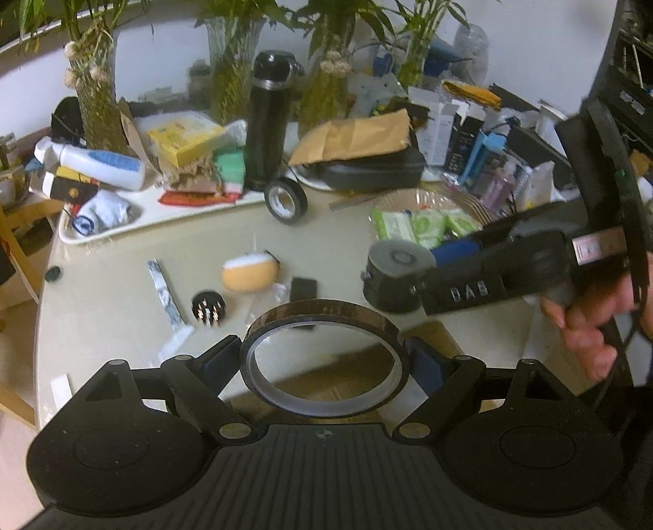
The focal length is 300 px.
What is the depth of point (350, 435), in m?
0.061
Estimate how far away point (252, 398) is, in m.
0.226
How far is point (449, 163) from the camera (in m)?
0.657
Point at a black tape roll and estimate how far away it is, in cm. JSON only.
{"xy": [305, 312], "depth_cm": 12.1}
